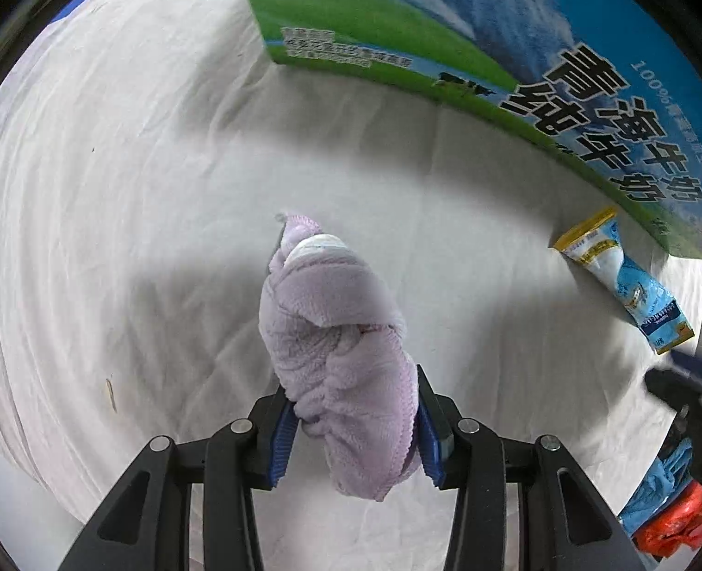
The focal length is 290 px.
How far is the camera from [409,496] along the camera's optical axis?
0.113m

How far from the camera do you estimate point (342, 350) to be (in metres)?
0.079

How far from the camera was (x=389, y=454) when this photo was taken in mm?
71

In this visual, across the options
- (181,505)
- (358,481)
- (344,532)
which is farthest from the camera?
(344,532)

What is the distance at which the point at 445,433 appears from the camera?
67mm

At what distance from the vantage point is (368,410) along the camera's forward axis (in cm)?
7.5

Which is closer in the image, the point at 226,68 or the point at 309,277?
the point at 309,277

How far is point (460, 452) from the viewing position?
6.3 centimetres

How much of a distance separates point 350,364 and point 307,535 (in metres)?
0.126

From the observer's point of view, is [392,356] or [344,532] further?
[344,532]

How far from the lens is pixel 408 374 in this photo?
0.076 metres

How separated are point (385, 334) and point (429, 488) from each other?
0.102 meters

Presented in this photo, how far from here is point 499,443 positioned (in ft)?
0.194

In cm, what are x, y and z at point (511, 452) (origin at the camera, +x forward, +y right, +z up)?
(6.0, 4.5, -4.7)

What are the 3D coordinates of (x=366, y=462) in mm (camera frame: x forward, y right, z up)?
(73, 4, -53)

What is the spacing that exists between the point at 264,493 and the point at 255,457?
8.6cm

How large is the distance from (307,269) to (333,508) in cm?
12.4

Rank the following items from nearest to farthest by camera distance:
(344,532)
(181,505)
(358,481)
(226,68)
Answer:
(181,505), (358,481), (344,532), (226,68)

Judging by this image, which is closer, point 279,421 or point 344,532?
point 279,421

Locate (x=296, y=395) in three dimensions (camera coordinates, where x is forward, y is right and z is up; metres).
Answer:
(0.084, -0.017, -0.035)

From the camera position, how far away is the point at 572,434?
0.386ft
